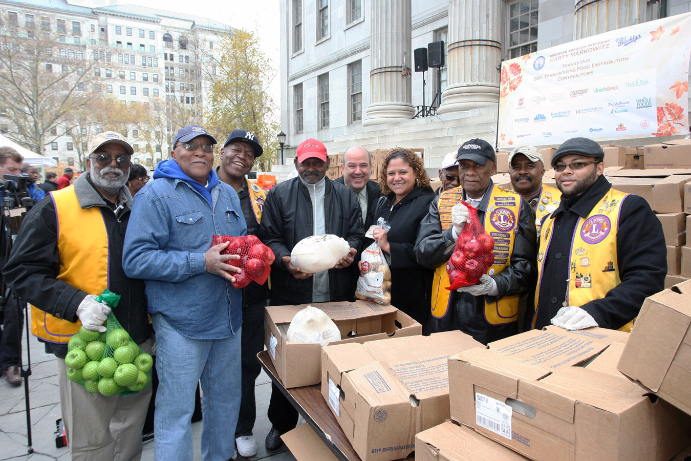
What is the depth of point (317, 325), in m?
2.09
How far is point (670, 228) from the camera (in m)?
3.32
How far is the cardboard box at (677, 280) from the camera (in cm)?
330.5
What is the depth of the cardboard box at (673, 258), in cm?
333.2
